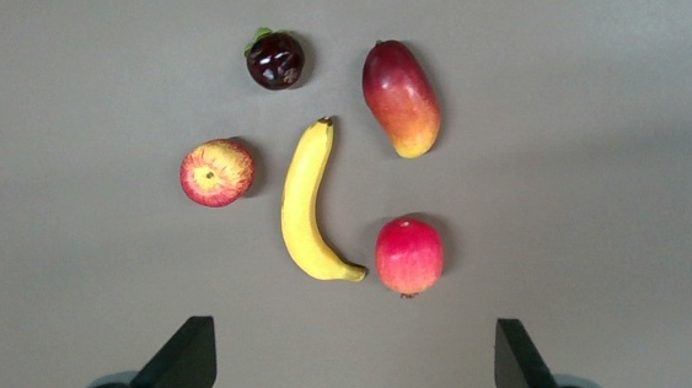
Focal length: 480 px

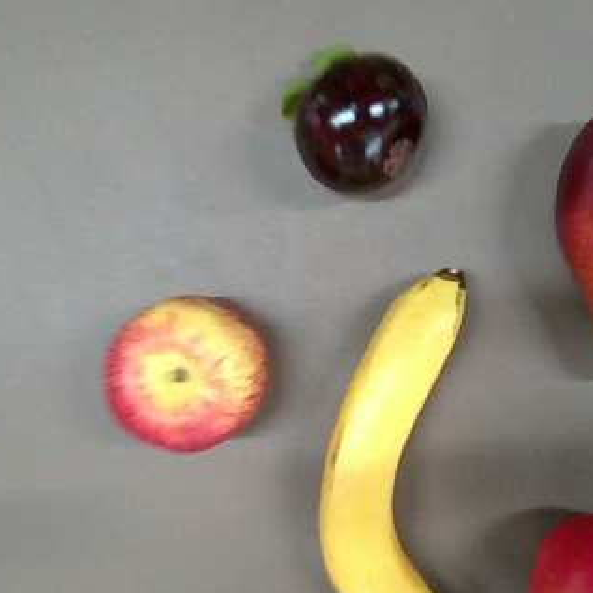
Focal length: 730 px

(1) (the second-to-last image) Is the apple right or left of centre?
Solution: Left
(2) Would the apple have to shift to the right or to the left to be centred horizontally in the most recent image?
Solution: Right
